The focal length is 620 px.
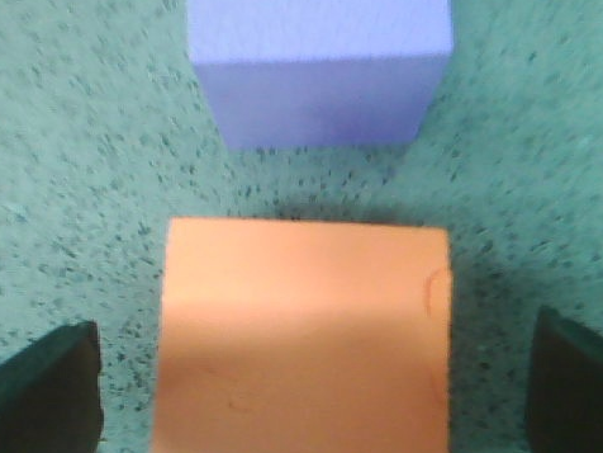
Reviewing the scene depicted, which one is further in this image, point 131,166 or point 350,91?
point 131,166

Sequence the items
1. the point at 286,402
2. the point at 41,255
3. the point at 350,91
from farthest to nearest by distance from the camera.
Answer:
the point at 41,255 > the point at 350,91 > the point at 286,402

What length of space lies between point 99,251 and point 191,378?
0.084 m

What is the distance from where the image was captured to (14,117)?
0.209m

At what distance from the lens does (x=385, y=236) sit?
0.136 metres

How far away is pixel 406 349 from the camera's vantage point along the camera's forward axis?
0.131m

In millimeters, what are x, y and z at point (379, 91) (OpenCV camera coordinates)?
(20, -35, 162)

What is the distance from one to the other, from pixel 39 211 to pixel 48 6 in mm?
72

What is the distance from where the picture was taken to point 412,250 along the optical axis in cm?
13.5

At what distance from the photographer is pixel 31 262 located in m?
0.200

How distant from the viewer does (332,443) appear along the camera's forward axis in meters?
0.128

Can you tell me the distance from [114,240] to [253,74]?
0.081 metres

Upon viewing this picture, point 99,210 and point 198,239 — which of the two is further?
point 99,210

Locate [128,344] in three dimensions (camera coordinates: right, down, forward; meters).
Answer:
(-0.053, 0.036, 0.194)

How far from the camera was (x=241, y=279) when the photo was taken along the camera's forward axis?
5.33 inches

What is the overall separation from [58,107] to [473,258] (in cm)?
14.5

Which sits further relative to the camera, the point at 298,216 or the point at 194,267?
the point at 298,216

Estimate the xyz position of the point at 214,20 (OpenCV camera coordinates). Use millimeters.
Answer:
(-20, -48, 146)

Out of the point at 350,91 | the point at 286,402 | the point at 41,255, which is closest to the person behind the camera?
the point at 286,402

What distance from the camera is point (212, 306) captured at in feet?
0.441

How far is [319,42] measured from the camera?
0.475 ft

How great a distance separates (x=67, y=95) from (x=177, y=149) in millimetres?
42

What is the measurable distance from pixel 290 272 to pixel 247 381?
0.97 inches
